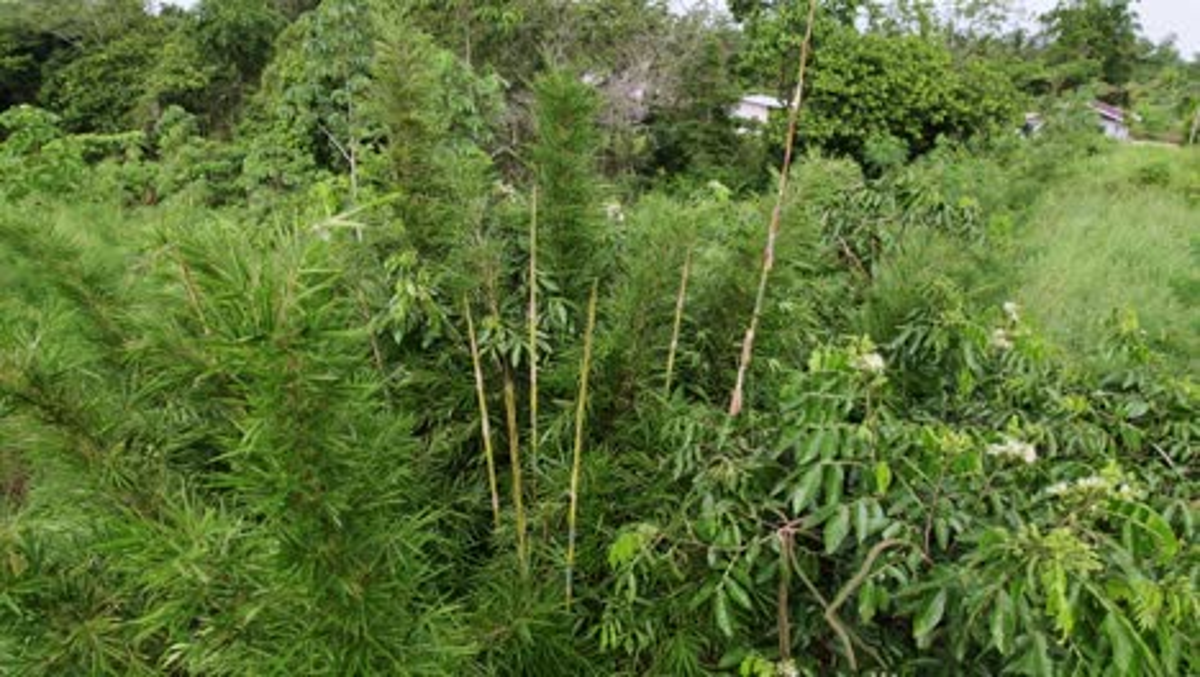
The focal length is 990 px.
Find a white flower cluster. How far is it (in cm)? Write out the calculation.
Location: (1091, 488)
Endpoints: (1047, 488), (1137, 493)
Apparent span = √((1137 - 1047)² + (493 - 488)²) = 90 px
Physical span ≈ 44.2 cm
Distance from the camera = focal length · physical span / apparent span = 990 · 44.2 / 90 = 486.2 cm
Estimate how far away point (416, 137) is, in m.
6.611
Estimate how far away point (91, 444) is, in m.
5.277
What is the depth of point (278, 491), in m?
4.607
